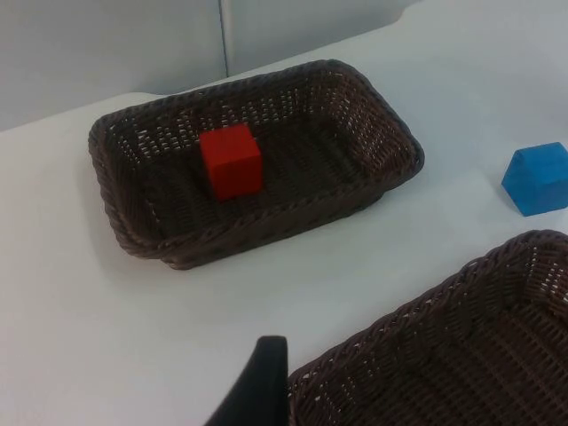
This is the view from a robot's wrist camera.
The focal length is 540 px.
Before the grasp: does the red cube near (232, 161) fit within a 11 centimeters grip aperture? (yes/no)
yes
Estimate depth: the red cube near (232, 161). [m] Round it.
approximately 0.51 meters
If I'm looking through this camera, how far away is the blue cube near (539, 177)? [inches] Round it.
approximately 21 inches
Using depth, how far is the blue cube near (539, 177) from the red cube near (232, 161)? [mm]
approximately 293 millimeters
